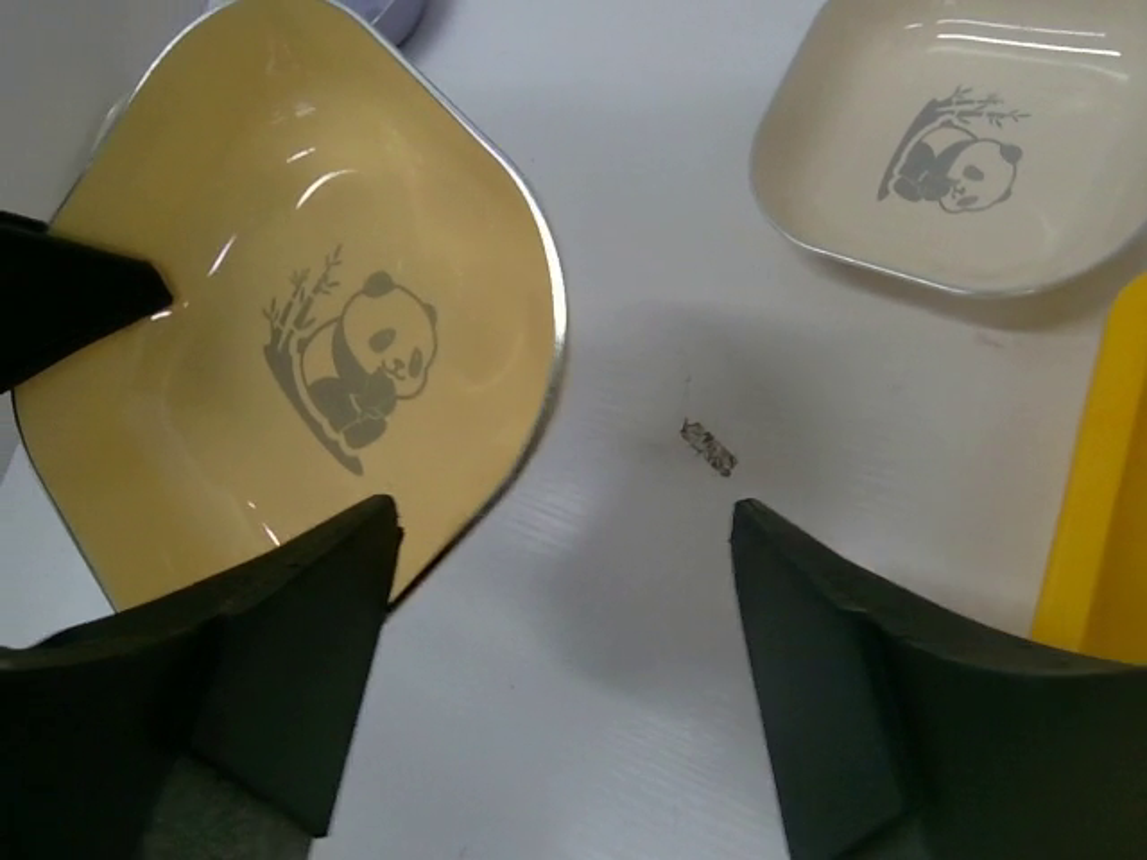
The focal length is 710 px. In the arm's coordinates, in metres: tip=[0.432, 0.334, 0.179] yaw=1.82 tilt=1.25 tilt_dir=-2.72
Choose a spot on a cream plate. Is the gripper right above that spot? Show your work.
Cream plate: at (950, 153)
Going straight down, the gripper lands at: (753, 588)
Error right in the picture ~ 0.096 m
Error up in the picture ~ 0.171 m
Picture right, in the arm's axes = (cos(yaw), sin(yaw)) = (cos(1.82), sin(1.82)) = (-0.247, 0.969)
Picture up, in the arm's axes = (-sin(yaw), cos(yaw)) = (-0.969, -0.247)
Move = error right * picture right + error up * picture up = 0.096 * (-0.247, 0.969) + 0.171 * (-0.969, -0.247) = (-0.189, 0.051) m
Target = tip + move = (0.432, 0.334) + (-0.189, 0.051) = (0.243, 0.385) m
Distance to move = sqrt((-0.189)**2 + 0.051**2) = 0.196 m
Lined up (within 0.02 m)? 0.196 >= 0.02, so no
